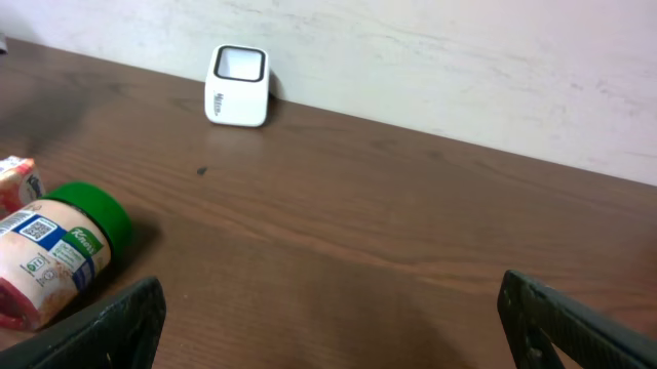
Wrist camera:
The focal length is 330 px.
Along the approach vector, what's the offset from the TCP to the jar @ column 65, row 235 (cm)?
10.4 cm
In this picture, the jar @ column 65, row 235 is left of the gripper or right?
Left
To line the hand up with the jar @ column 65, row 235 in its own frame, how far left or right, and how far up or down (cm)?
Left: 16.7 cm and down: 4.6 cm
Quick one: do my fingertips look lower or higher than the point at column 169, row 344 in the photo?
Higher
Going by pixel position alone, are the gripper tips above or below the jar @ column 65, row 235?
Below
